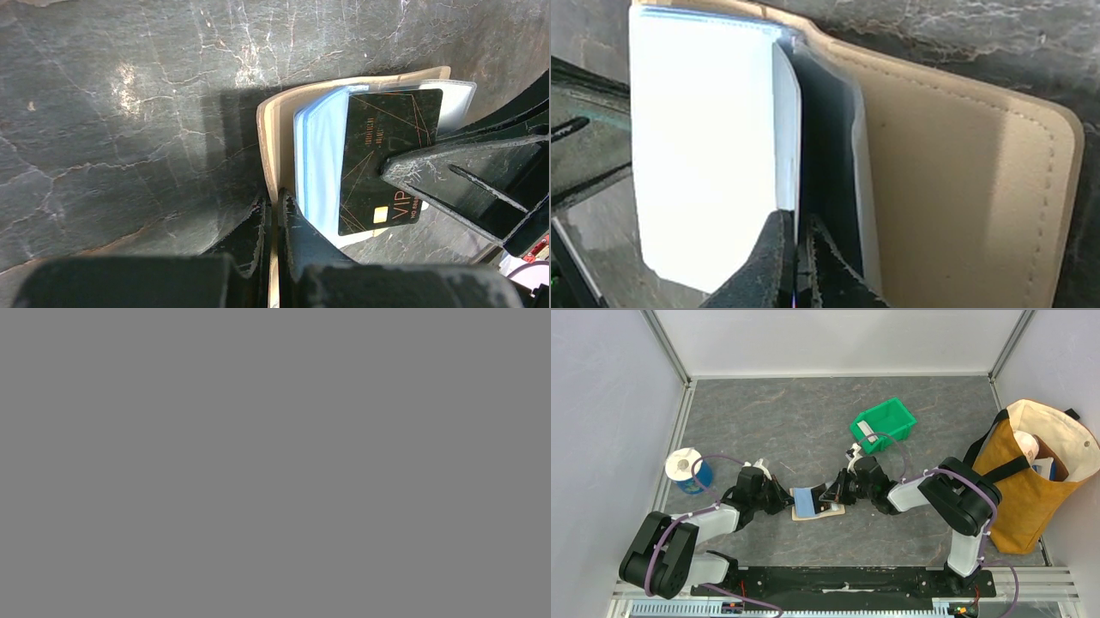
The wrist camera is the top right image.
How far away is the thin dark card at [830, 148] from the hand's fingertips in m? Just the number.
0.022
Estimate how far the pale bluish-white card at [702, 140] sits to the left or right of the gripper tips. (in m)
left 0.030
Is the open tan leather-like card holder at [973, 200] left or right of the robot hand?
right
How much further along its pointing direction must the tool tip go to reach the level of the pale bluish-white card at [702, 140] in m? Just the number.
0.043
